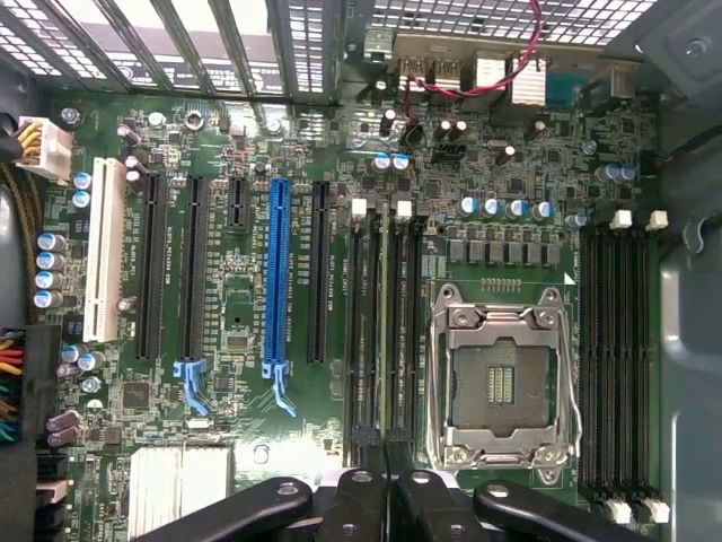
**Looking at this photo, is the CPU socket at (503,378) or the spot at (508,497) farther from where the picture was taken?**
the CPU socket at (503,378)

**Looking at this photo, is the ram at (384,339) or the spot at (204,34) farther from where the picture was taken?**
the ram at (384,339)

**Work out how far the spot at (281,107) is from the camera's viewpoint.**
about 9.1 inches

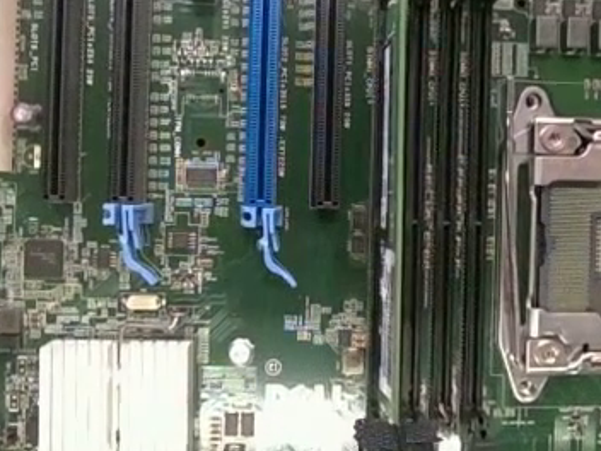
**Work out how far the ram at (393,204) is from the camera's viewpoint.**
about 7.5 inches

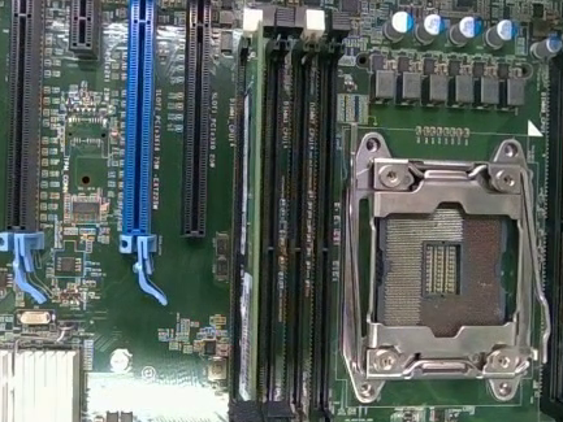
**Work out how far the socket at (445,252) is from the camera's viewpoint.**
about 8.0 inches

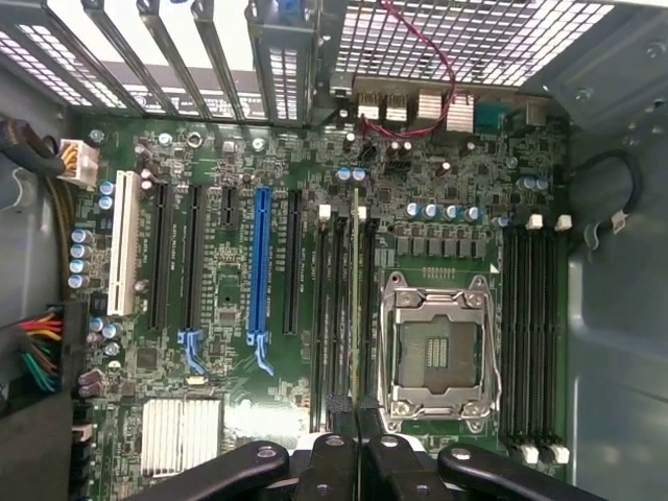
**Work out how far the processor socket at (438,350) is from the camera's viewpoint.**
about 10.5 inches

